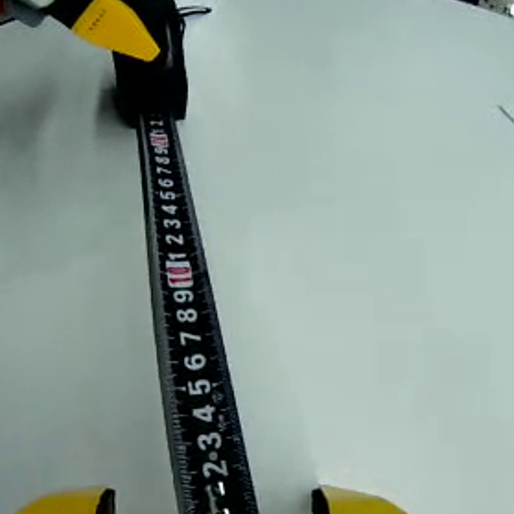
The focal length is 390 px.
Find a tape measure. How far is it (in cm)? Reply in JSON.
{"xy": [210, 465], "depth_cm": 12.0}
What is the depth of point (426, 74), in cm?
27.5
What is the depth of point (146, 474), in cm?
13.6
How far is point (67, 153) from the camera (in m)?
0.23
